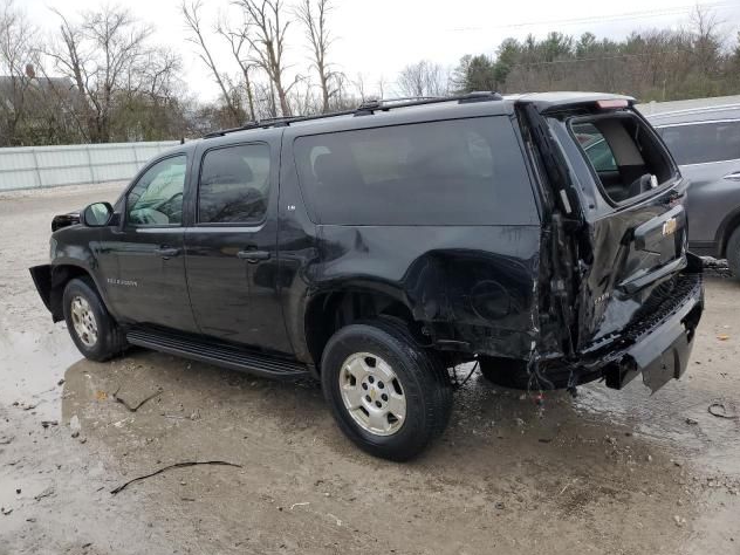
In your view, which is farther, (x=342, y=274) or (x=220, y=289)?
(x=220, y=289)

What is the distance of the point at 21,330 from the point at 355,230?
204 inches

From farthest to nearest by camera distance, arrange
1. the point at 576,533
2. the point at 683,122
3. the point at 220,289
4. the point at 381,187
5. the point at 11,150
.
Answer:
the point at 11,150
the point at 683,122
the point at 220,289
the point at 381,187
the point at 576,533

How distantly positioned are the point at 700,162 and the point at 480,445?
15.4 ft

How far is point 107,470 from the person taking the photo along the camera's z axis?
12.3ft

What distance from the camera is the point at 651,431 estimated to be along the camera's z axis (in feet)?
12.0

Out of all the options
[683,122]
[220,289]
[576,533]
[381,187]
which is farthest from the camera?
[683,122]

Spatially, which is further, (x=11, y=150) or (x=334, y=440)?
(x=11, y=150)

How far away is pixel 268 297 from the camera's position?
3859 millimetres

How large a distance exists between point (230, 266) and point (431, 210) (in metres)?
1.56

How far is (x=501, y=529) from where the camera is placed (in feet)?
9.54

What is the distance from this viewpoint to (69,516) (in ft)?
10.8

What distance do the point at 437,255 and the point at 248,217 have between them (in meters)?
1.48

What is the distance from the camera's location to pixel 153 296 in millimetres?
4750

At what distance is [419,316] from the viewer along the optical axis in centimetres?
311

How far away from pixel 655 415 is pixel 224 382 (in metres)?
3.14

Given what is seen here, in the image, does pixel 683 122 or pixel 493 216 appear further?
pixel 683 122

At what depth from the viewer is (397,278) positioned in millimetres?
3170

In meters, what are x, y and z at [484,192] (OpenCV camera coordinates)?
(0.54, -0.41, 2.95)

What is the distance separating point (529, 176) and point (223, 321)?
7.82 ft

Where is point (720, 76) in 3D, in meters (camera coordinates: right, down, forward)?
(22.41, -12.83, 39.44)

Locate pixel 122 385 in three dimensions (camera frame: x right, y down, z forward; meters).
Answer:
(-2.03, 0.89, 5.07)

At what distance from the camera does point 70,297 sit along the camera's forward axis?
572 cm
